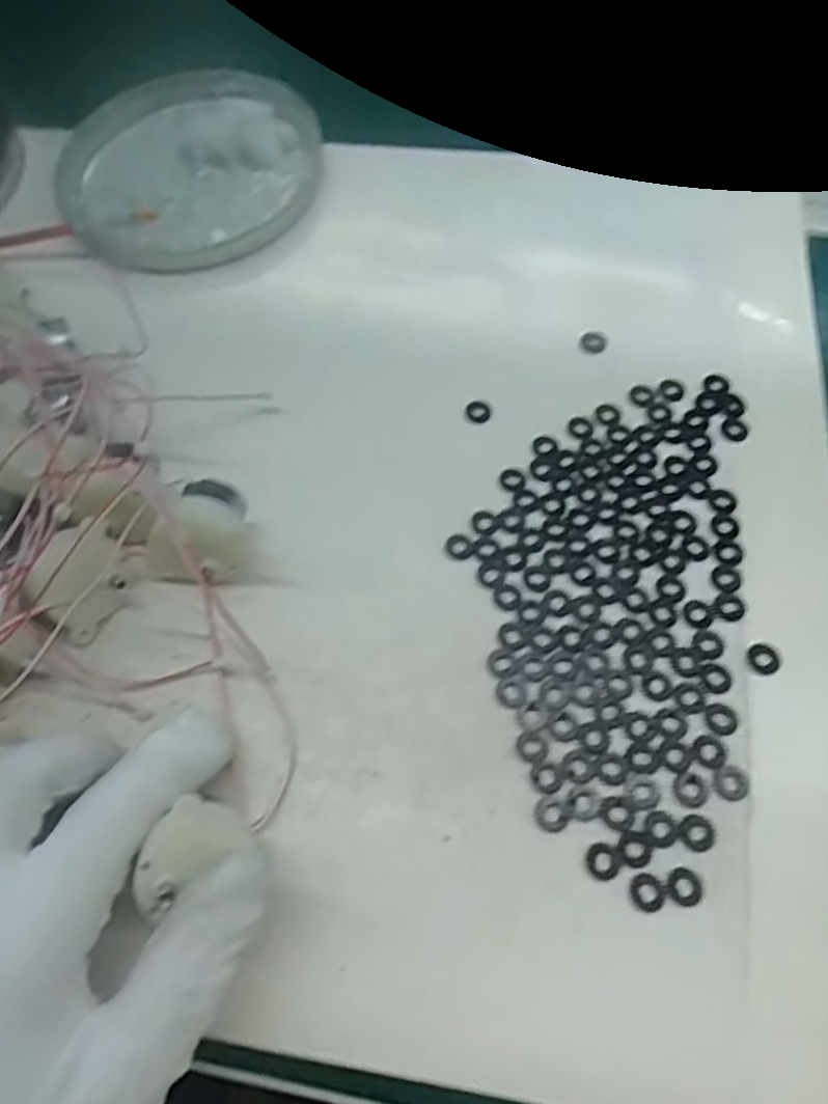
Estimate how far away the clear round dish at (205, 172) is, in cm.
35.6
